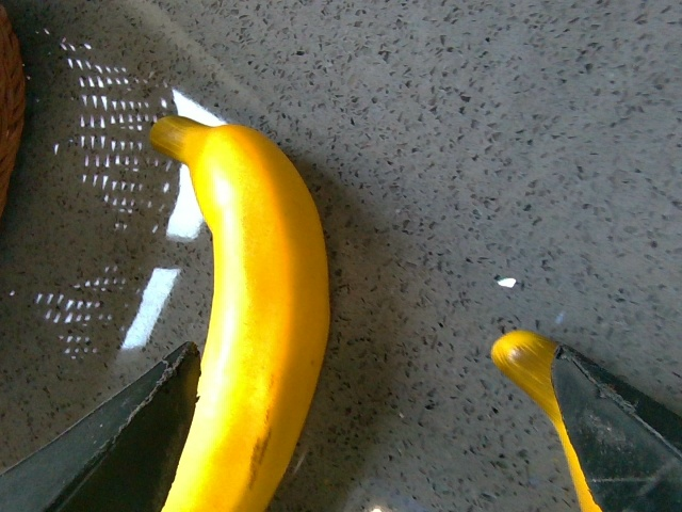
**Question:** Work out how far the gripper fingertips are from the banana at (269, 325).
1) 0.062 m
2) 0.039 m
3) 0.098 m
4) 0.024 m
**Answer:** 2)

